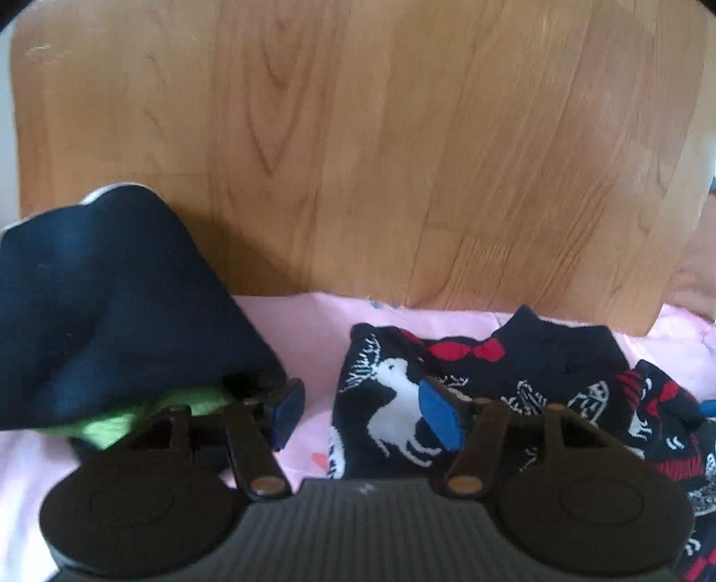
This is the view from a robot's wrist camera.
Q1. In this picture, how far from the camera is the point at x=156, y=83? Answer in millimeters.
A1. 169 mm

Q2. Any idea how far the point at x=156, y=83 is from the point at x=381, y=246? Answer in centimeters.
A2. 23.6 cm

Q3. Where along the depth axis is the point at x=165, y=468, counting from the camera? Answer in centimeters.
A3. 5.6 cm

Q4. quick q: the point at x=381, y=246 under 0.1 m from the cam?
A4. nope

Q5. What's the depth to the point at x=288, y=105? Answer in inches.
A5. 8.0 in

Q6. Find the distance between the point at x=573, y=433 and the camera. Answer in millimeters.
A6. 76 mm

